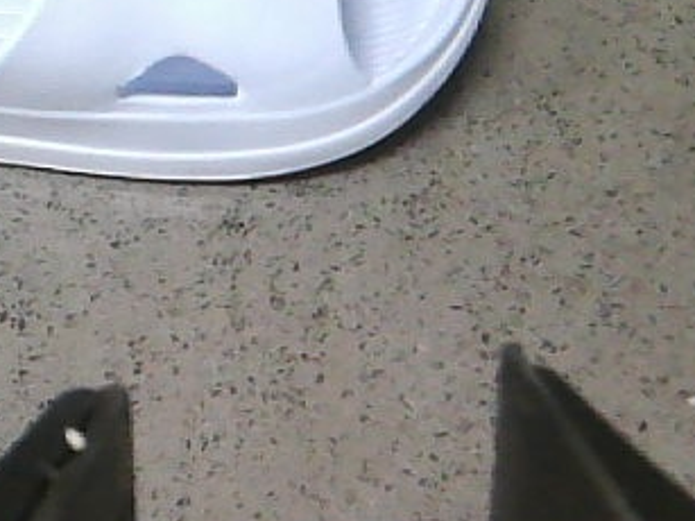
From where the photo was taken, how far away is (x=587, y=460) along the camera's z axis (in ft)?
0.309

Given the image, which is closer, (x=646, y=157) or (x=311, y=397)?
(x=311, y=397)

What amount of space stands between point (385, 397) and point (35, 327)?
87mm

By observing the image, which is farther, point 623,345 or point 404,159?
point 404,159

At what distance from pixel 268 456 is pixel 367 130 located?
9.1 cm

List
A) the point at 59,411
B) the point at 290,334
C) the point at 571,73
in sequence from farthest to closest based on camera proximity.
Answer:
the point at 571,73 > the point at 290,334 > the point at 59,411

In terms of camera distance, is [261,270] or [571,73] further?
[571,73]

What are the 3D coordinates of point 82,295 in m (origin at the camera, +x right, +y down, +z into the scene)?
(-0.066, 0.009, 0.279)

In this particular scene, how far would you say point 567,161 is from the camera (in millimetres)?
313

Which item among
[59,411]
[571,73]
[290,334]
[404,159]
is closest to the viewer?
[59,411]

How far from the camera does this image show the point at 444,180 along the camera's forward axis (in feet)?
1.007

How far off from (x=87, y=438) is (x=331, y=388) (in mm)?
172

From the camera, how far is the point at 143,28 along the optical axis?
10.78 inches

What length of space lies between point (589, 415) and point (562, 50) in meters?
0.251

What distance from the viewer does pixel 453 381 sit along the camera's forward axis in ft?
0.894

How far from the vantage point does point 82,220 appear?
29.1cm

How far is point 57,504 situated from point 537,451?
40 mm

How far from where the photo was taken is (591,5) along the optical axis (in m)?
0.349

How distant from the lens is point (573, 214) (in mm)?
303

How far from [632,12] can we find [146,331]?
183 mm

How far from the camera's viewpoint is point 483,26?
1.120 feet

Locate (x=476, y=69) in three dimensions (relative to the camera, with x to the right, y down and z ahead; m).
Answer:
(0.038, -0.057, 0.331)

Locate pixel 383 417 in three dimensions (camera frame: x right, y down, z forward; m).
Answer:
(0.008, 0.036, 0.266)
